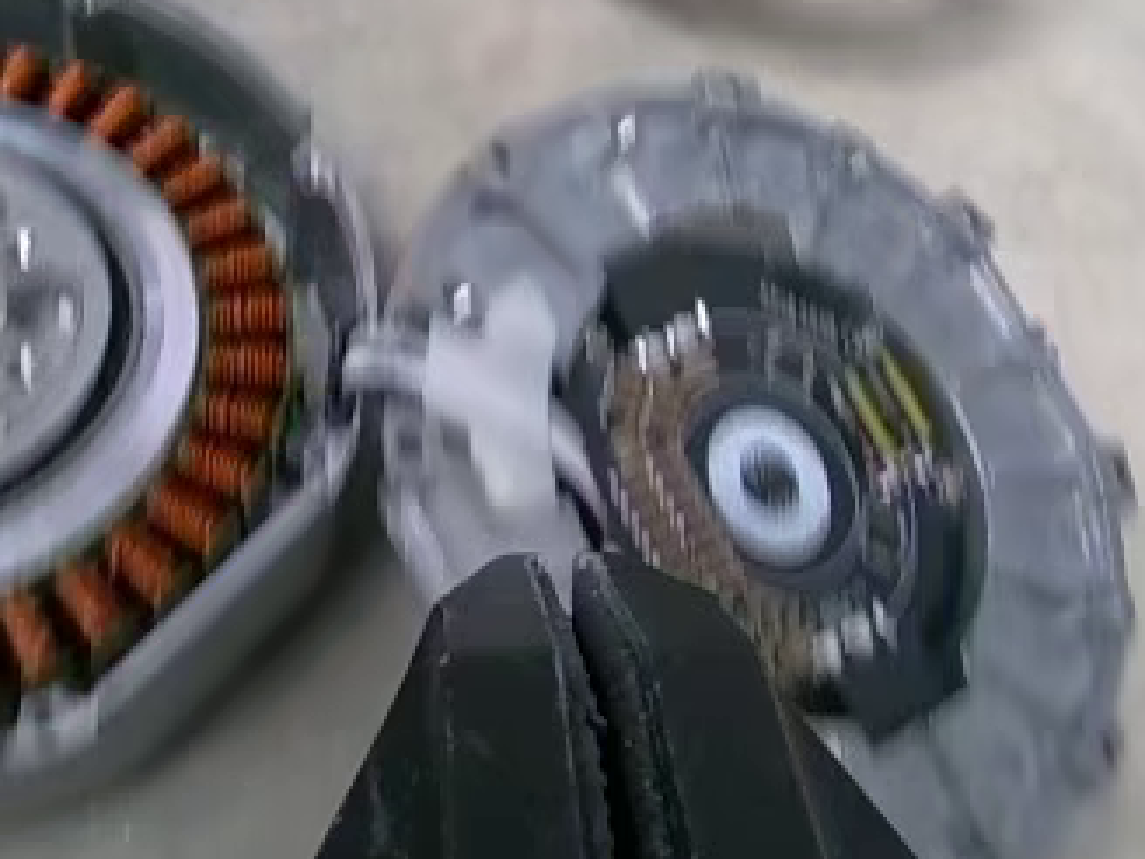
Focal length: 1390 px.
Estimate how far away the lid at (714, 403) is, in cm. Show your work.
Real size ~ 8.1 cm
Opposite edges: (421, 234), (1125, 640)
Size in pixels = sqrt((1125 - 421)**2 + (640 - 234)**2) = 813 px
Distance from the camera = focal length * real size / size in pixels = 1390 * 8.1 / 813 = 13.8 cm
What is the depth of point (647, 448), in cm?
13.5
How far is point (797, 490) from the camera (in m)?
0.139
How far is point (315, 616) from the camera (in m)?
0.141
